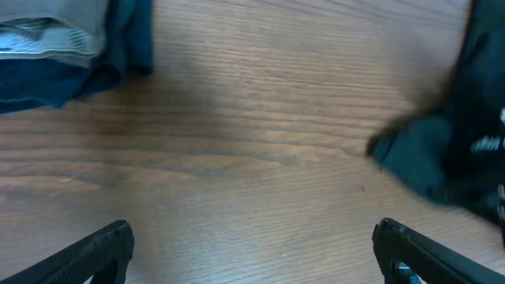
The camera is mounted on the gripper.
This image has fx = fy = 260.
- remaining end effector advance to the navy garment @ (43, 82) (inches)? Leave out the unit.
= 3.6
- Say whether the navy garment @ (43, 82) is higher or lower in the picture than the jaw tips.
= higher
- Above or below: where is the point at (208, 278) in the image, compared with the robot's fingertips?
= below
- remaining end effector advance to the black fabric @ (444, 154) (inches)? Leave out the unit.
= 8.8
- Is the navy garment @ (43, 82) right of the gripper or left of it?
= left
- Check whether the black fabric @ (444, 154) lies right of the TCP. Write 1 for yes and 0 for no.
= 1
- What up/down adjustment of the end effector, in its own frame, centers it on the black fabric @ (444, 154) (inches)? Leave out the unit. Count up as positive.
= -3.5
